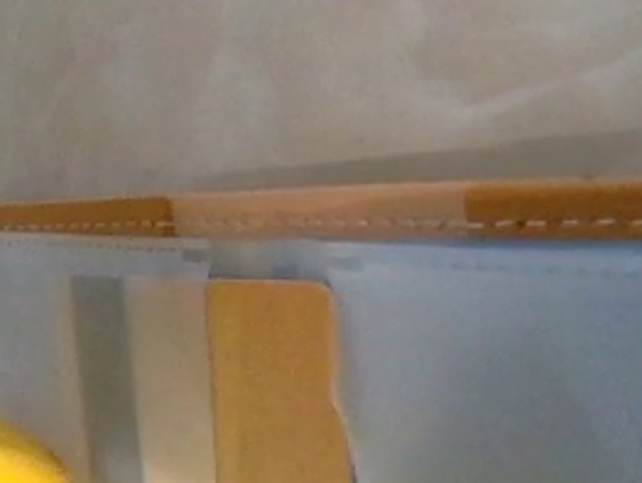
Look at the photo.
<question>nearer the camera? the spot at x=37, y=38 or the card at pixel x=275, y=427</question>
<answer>The card at pixel x=275, y=427</answer>
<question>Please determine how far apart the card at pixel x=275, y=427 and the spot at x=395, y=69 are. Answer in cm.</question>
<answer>3.8 cm</answer>
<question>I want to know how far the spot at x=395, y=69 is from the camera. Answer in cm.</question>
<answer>9.2 cm</answer>
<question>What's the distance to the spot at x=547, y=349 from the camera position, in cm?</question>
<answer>7.6 cm</answer>
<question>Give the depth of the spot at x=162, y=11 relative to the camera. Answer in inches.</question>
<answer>4.5 in</answer>
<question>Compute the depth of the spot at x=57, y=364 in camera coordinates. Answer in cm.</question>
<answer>12.8 cm</answer>
